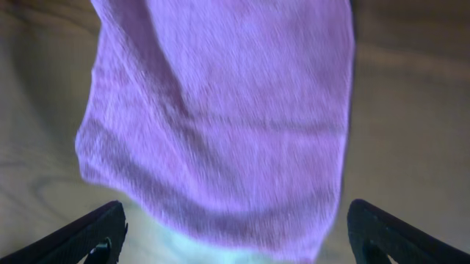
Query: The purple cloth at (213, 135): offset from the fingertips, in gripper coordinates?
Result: Left 0.022 meters, down 0.038 meters, forward 0.156 meters
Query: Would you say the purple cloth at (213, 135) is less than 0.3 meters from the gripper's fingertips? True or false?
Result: True
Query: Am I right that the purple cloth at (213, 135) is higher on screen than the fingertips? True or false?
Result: True
